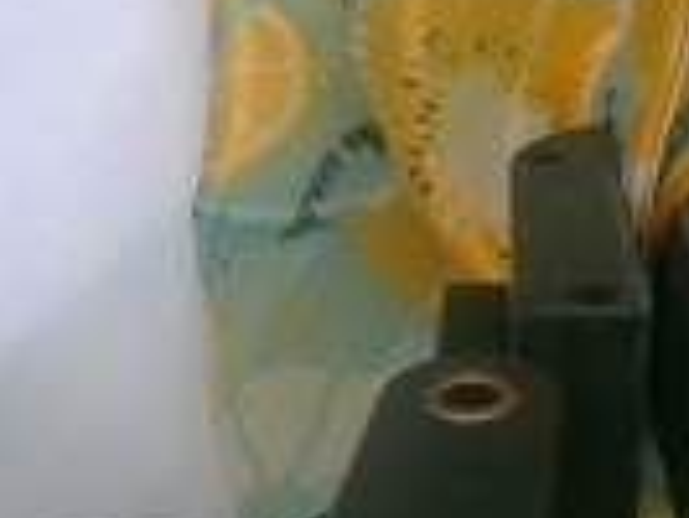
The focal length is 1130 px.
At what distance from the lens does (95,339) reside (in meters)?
0.170

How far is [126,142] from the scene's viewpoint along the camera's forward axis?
0.188m

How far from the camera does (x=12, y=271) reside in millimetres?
176

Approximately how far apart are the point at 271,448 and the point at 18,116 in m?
0.079

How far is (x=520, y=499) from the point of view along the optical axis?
0.066 metres

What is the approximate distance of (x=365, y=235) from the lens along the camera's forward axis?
0.450ft

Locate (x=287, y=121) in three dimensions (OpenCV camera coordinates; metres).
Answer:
(-0.006, -0.017, 0.144)

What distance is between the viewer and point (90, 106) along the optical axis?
0.192 meters

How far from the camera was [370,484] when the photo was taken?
0.226 feet

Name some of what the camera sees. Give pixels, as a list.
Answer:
- fabric [494,126]

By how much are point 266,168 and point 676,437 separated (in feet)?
0.231

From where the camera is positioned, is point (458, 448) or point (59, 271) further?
point (59, 271)

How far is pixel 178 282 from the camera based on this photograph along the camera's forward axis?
175 mm

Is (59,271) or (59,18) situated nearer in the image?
(59,271)

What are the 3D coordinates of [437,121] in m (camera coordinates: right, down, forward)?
(0.010, -0.015, 0.120)

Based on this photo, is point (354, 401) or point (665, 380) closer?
point (665, 380)

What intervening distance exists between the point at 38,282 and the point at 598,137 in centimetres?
9.9

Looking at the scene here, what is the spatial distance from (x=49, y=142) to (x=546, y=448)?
13.5 centimetres
